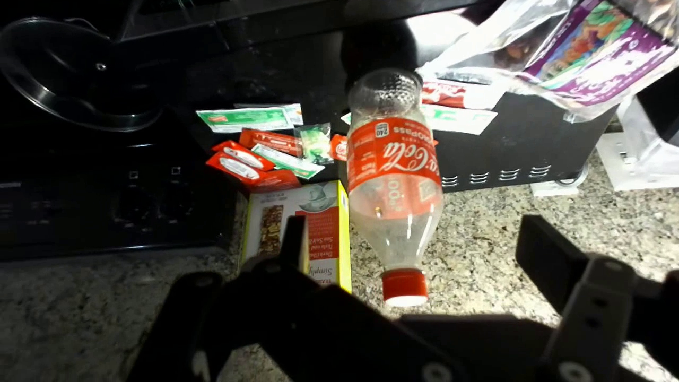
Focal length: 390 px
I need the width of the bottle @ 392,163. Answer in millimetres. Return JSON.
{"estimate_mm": 67}
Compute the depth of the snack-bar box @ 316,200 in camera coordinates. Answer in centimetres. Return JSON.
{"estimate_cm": 53.5}
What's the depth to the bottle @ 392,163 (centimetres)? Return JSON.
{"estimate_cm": 27.4}
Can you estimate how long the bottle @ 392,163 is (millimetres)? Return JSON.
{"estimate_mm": 184}
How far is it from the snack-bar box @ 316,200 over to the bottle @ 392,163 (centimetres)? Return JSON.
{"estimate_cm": 27.3}
